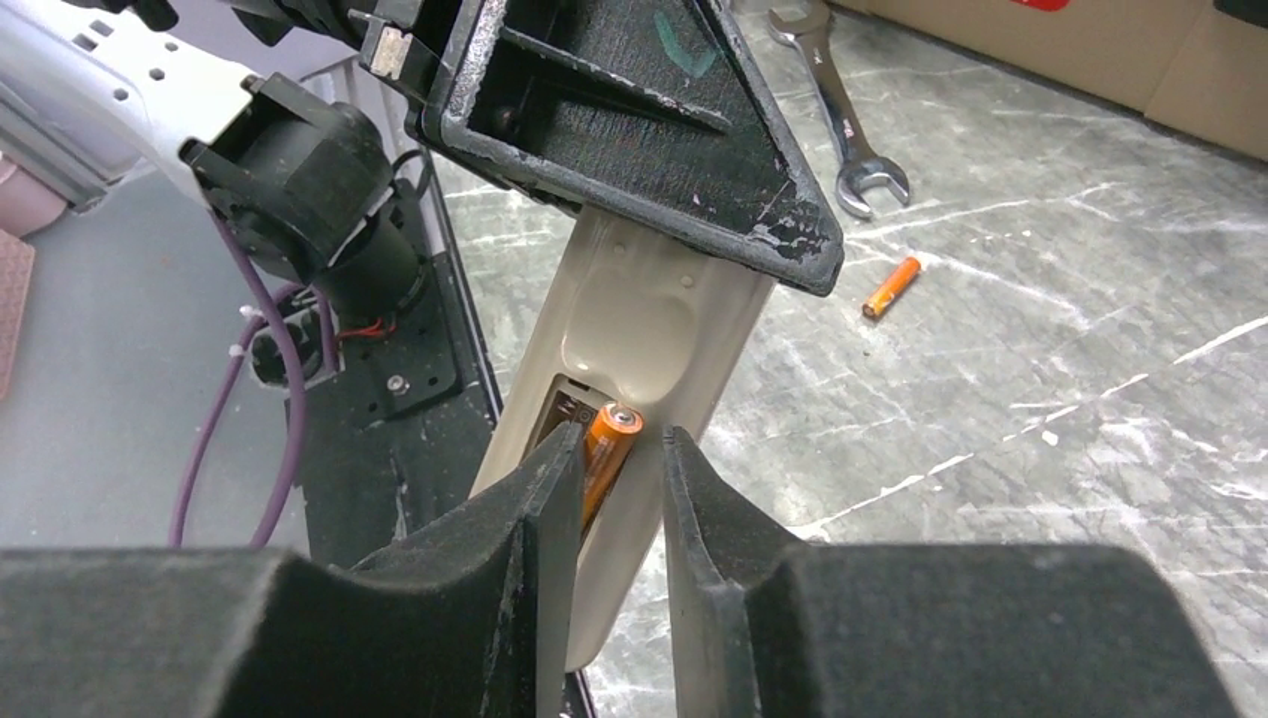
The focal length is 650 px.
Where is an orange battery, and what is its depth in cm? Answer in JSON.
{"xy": [891, 287], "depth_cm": 36.6}
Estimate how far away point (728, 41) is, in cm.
13.0
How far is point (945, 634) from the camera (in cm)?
3.0
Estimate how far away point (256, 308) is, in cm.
46.4
